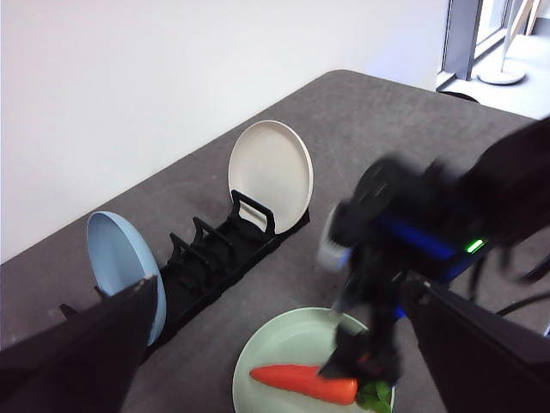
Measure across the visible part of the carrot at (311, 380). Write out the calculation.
True size ≈ 13.0 cm
Edge pixels: (259, 366), (356, 393)
Size in pixels = √((356 − 259)² + (393 − 366)²) = 101 px
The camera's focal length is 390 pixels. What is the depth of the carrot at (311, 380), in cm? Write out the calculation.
Depth = focal length × true size ÷ size in pixels = 390 × 13.0 ÷ 101 = 50.2 cm
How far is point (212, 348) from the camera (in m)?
0.571
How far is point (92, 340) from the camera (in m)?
0.092
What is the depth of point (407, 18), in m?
1.422
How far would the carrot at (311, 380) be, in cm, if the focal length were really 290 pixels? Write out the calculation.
Depth = focal length × true size ÷ size in pixels = 290 × 13.0 ÷ 101 = 37.3 cm
